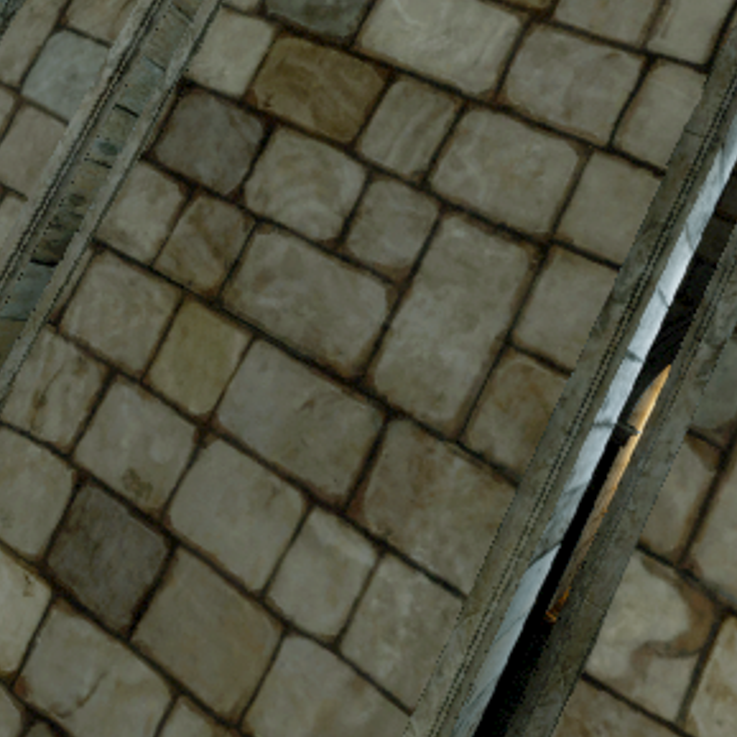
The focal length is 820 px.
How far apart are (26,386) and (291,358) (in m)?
1.10

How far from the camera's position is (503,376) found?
258cm

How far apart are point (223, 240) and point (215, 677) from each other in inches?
55.5

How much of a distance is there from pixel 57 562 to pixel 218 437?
0.73m

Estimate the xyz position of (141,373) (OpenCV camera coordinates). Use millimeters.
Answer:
(-794, -16, 3126)

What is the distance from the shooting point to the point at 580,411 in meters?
2.47

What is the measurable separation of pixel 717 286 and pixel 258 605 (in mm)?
1753

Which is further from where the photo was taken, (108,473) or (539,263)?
(108,473)

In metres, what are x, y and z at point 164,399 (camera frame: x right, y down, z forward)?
(-0.70, 0.07, 3.07)

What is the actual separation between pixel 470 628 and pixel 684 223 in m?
1.36

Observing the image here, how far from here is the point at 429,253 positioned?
8.85 feet

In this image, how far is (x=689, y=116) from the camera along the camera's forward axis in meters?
2.37

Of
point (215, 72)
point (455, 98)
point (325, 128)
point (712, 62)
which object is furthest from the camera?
point (215, 72)

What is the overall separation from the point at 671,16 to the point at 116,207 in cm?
218

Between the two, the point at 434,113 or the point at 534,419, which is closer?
the point at 534,419

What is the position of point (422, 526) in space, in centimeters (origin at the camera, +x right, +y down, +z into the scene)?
(18, 46, 267)

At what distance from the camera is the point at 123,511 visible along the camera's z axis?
3.10 metres

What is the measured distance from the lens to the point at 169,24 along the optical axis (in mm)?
3295

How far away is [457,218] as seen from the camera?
105 inches

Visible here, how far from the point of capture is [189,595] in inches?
117

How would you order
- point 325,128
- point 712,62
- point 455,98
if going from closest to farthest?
point 712,62, point 455,98, point 325,128

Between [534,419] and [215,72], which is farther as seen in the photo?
[215,72]

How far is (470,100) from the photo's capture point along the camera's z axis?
2.67 meters
